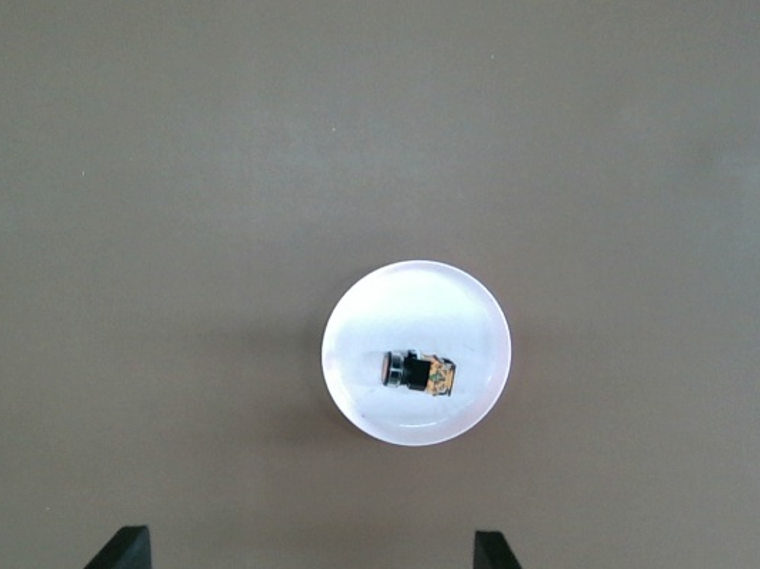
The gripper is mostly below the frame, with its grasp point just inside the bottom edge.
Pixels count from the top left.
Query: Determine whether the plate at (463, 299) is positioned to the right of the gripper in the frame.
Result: Yes.
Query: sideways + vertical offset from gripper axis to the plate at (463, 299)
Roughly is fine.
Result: You'd move 12 cm right and 6 cm up.
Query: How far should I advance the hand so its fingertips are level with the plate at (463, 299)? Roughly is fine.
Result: 39 cm ahead.
